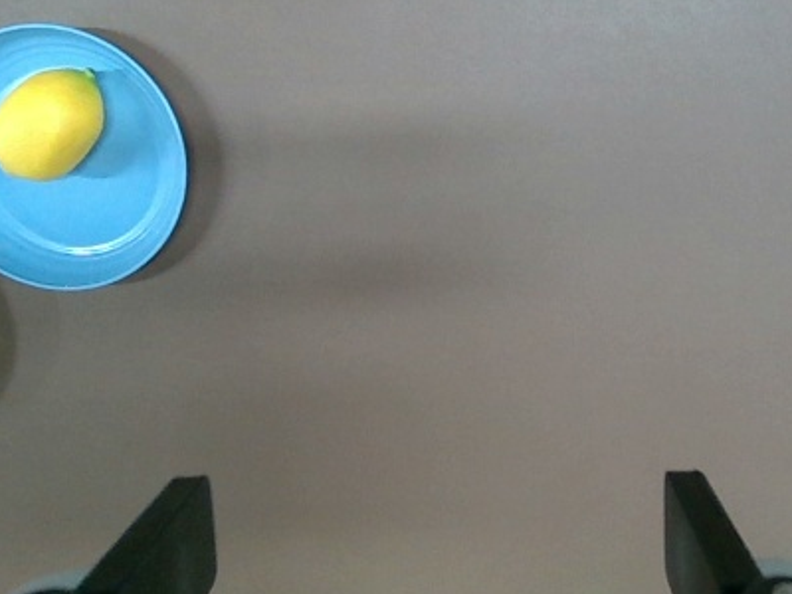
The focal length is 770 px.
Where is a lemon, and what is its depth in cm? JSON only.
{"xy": [46, 119], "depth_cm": 50.6}
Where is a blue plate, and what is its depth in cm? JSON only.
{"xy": [111, 222], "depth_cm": 58.6}
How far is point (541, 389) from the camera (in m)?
0.621
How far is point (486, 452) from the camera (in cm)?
63.3
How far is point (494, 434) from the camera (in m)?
0.629
